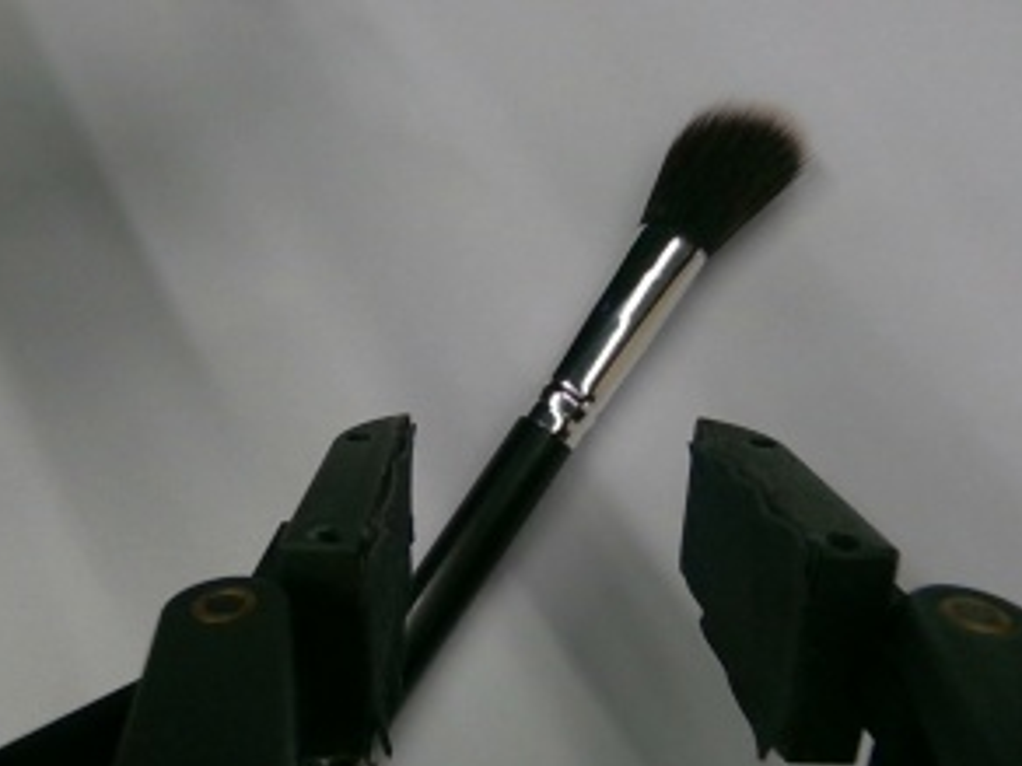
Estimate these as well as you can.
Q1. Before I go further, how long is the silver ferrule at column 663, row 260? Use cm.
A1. around 4.5 cm

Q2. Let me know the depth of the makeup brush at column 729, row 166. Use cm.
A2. The makeup brush at column 729, row 166 sits about 15.0 cm away.

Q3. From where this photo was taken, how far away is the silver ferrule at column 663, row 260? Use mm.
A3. I'd estimate 148 mm.

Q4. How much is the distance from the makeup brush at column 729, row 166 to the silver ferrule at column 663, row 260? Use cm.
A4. Somewhere around 2.4 cm.

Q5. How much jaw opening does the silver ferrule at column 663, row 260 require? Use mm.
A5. I'd estimate 12 mm.

